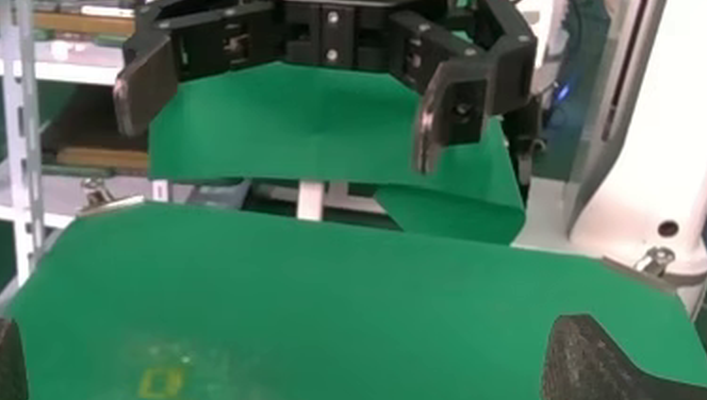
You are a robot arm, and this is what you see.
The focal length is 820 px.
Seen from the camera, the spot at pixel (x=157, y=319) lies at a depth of six hundred eighty-nine millimetres.
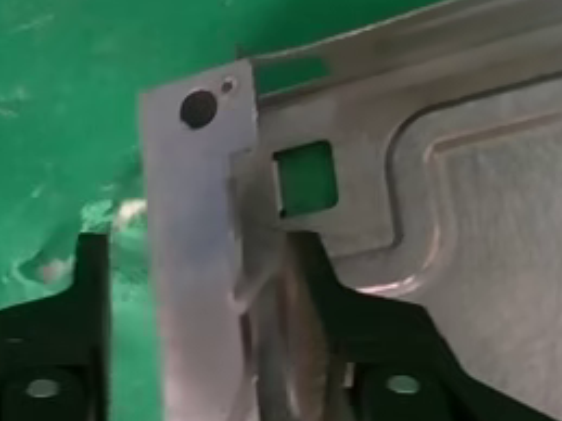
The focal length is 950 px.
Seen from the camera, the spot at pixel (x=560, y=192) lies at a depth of one hundred seventy-three millimetres.
